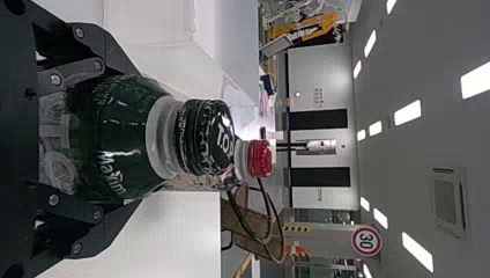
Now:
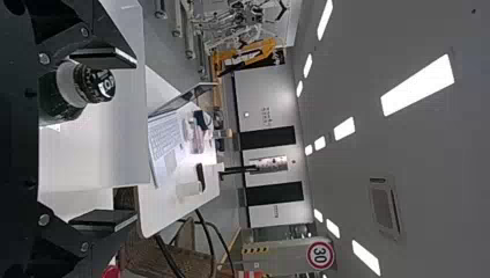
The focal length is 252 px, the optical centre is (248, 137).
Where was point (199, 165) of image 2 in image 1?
[263, 128]
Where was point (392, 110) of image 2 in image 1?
[473, 92]
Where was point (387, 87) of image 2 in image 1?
[471, 66]
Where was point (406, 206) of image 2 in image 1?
[478, 202]
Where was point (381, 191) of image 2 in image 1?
[447, 183]
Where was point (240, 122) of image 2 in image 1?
[291, 101]
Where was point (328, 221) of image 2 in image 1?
[376, 211]
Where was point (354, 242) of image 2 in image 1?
[404, 235]
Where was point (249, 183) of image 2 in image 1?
[294, 164]
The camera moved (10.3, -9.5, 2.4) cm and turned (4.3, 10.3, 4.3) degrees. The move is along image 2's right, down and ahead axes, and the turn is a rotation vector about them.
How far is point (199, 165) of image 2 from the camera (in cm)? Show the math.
Match in image 1: (263, 128)
Lens distortion: small
Corrected for the turn = (263, 128) rotated by (-4.3, -10.3, -4.3) degrees = (218, 148)
Shift in x = 218 − 199 = 19 px
Pixels from centre = 218 − 248 = -30 px
Depth = (focal length × move right − pixels from centre × move ahead) ÷ shift = (252 × 10.3 − (-30) × 2.4) ÷ 19 = (2595.6 − (-72)) ÷ 19 = 2667.6 ÷ 19 = 140.4 cm
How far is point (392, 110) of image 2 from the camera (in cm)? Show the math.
Match in image 1: (473, 92)
Lens distortion: small
Corrected for the turn = (473, 92) rotated by (-4.3, -10.3, -4.3) degrees = (398, 103)
Shift in y = 103 − 110 = -7 px, too small to triangulate
Depth by eye ≈ 305.5 cm
